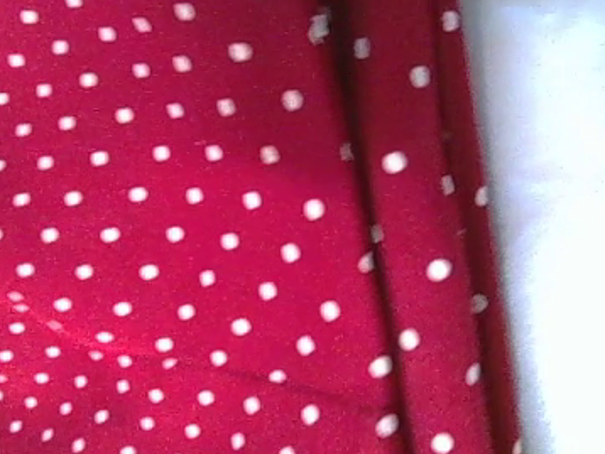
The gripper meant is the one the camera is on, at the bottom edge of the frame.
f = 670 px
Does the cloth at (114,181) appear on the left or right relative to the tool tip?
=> left
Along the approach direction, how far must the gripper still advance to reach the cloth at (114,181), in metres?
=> 0.063 metres
